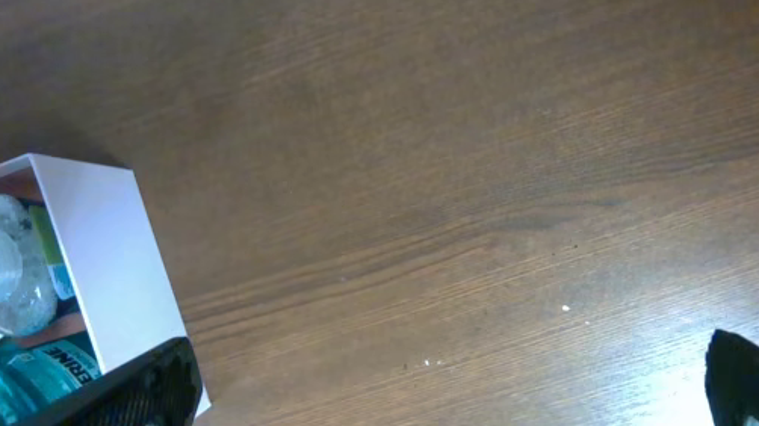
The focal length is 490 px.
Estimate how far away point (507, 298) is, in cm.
35.7
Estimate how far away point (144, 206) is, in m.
0.374
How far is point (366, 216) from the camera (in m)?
0.366
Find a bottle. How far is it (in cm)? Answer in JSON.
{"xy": [6, 293], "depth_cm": 25.8}
